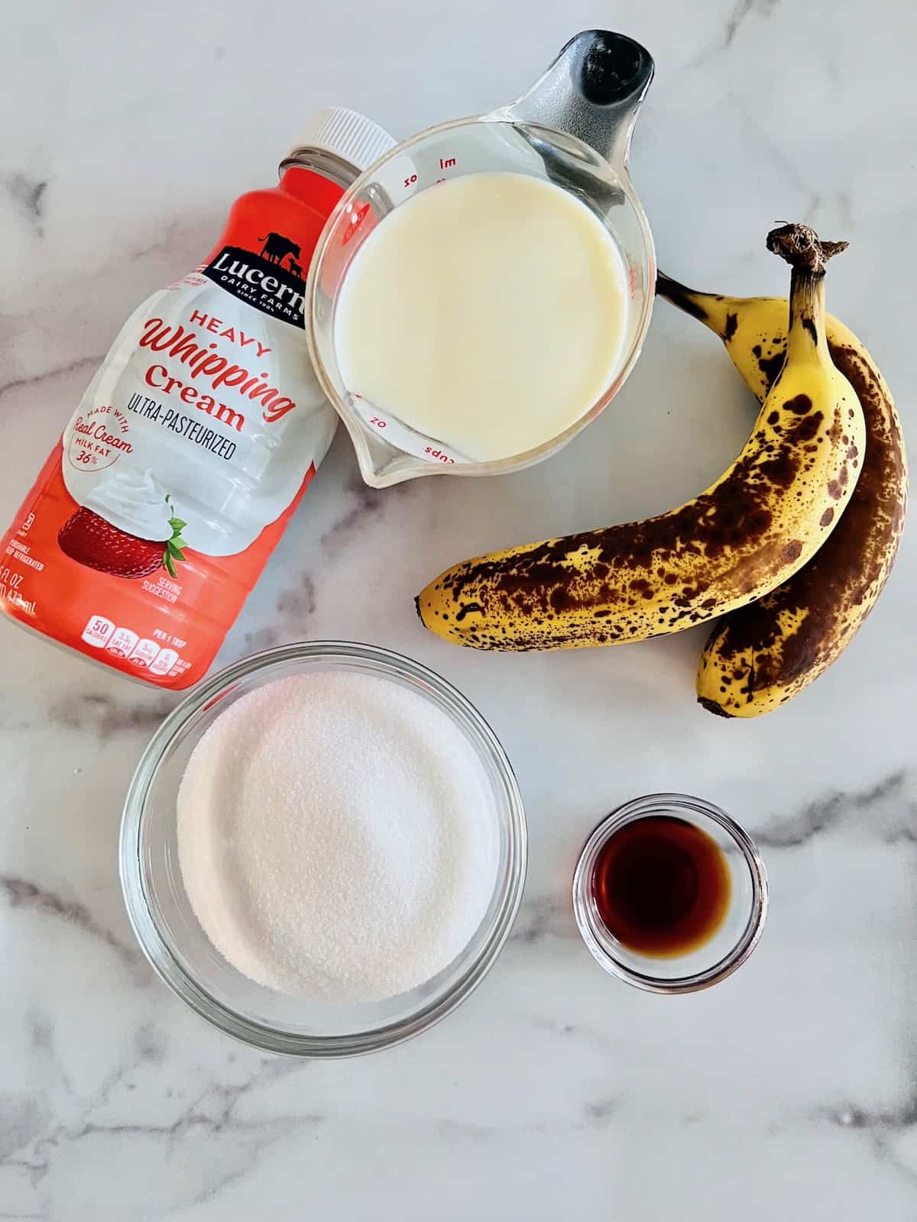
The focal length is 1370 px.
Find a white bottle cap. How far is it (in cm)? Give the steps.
Pixel: (345, 137)
Edges: (303, 130), (395, 144)
Span in pixels = √((395 − 303)² + (144 − 130)²) = 93 px
Physical span ≈ 2.9 cm
Distance from the camera = focal length × physical span ÷ span in pixels = 1370 × 2.9 ÷ 93 = 42.7 cm
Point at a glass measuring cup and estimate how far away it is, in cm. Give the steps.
Pixel: (497, 140)
Edges: (354, 445), (629, 38)
Span in pixels = √((629 − 354)² + (445 − 38)²) = 491 px
Physical span ≈ 15.8 cm
Distance from the camera = focal length × physical span ÷ span in pixels = 1370 × 15.8 ÷ 491 = 44.1 cm
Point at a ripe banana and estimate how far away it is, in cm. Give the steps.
Pixel: (844, 561)
Edges: (785, 301), (792, 696)
Span in pixels = √((792 − 785)² + (696 − 301)²) = 395 px
Physical span ≈ 13.1 cm
Distance from the camera = focal length × physical span ÷ span in pixels = 1370 × 13.1 ÷ 395 = 45.4 cm
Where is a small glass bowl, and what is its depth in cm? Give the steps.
Pixel: (193, 945)
Edges: (256, 655), (336, 1055)
Span in pixels = √((336 − 256)² + (1055 − 655)²) = 408 px
Physical span ≈ 14.1 cm
Distance from the camera = focal length × physical span ÷ span in pixels = 1370 × 14.1 ÷ 408 = 47.3 cm
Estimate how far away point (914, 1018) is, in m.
0.496
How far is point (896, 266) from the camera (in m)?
0.494
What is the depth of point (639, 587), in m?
0.426
